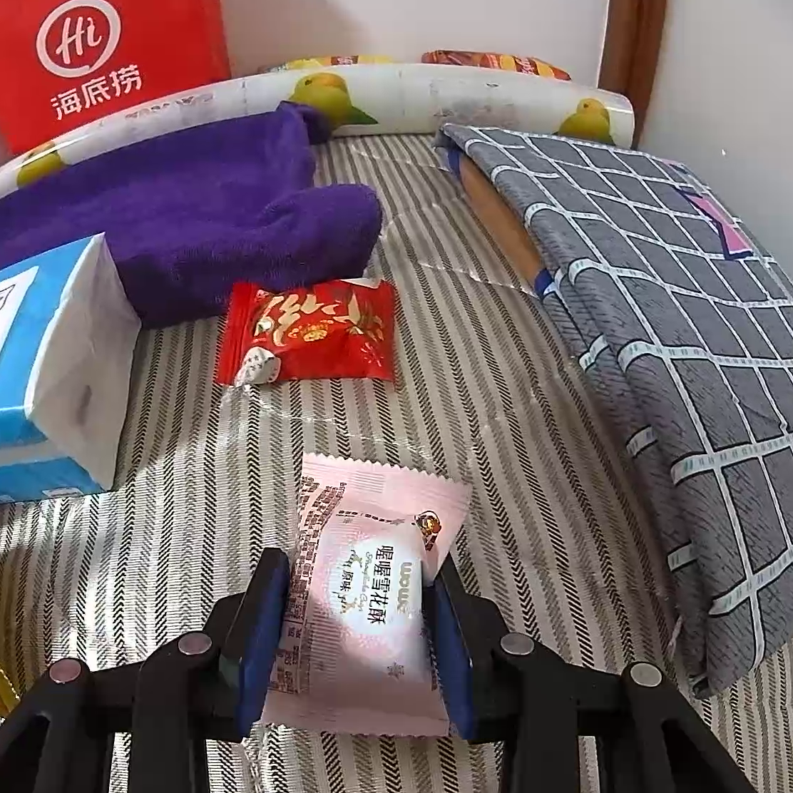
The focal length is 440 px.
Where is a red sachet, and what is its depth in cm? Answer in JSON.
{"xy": [333, 329], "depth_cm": 15.3}
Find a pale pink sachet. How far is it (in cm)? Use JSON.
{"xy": [353, 667], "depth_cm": 10.2}
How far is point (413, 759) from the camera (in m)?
0.100
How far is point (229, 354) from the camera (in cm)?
15.6
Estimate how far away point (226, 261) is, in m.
0.163
